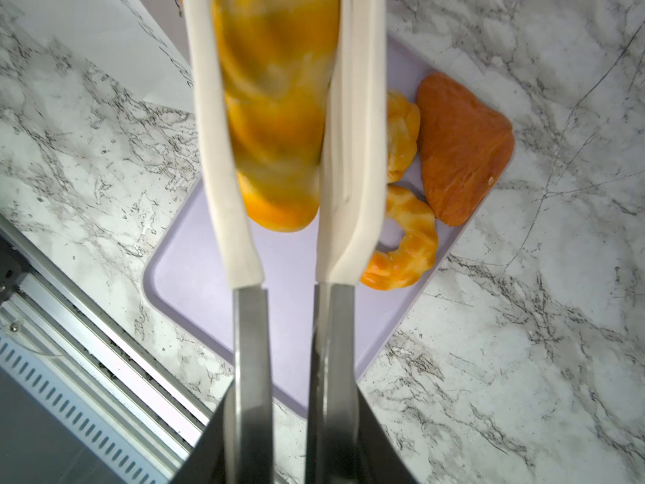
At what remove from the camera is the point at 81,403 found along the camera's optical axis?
30.8cm

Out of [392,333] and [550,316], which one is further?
[550,316]

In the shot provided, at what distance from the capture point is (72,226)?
0.963ft

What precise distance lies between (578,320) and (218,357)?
40.6 cm

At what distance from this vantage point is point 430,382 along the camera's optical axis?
0.333 meters

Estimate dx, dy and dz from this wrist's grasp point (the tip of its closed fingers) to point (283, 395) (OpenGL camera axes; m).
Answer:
(-0.037, -0.119, -0.222)

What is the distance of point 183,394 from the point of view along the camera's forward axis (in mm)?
317

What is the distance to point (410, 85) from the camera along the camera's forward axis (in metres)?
0.304

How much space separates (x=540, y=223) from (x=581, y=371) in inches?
6.43

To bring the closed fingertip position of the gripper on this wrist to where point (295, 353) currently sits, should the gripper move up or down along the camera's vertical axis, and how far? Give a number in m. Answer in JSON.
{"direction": "down", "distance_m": 0.073}

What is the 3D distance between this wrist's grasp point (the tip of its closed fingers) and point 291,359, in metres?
0.238

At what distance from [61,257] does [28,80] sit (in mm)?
199

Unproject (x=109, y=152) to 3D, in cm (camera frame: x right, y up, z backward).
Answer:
(-25.0, 9.8, -29.0)

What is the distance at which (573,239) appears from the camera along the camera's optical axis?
1.084 ft

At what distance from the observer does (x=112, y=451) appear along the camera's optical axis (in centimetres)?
31.5

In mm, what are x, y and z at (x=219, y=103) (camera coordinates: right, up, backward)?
(-24, 30, -59)

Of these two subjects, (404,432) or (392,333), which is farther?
(404,432)

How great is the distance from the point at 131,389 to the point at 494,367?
1.408 feet

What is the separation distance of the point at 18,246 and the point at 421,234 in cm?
46.8

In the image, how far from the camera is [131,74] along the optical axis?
234 millimetres

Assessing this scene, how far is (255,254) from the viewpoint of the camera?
0.195 ft

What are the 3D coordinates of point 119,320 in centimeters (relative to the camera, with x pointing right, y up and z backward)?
(-24.5, -8.9, -30.5)

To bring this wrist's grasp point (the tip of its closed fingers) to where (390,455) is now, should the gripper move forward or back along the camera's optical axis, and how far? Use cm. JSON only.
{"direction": "back", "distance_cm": 3.4}

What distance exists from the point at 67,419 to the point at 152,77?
1.277ft

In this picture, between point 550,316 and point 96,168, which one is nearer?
point 96,168
